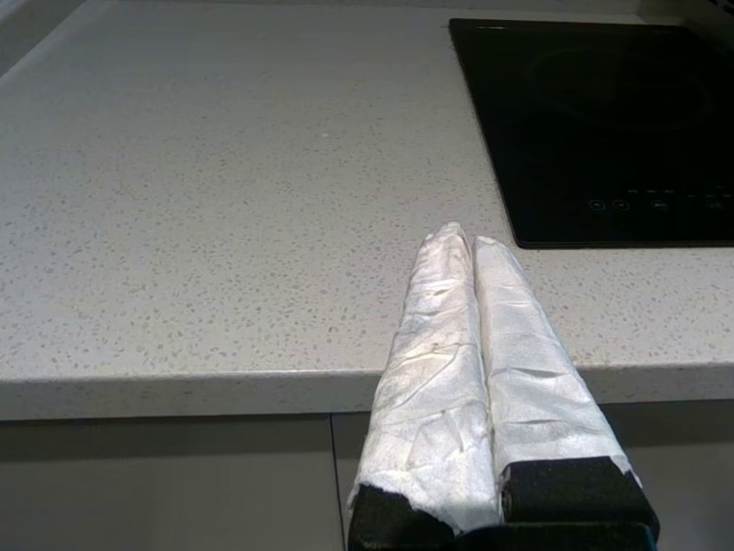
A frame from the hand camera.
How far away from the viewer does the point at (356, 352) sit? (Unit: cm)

32.1 centimetres, roughly.

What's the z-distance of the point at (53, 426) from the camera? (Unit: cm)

It's 34.2 centimetres away.

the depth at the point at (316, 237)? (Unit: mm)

Looks like 395 millimetres.

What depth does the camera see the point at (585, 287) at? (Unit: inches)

14.1 inches.

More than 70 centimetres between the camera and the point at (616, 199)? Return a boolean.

False

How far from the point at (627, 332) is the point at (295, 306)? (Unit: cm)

It comes to 20.1 centimetres.

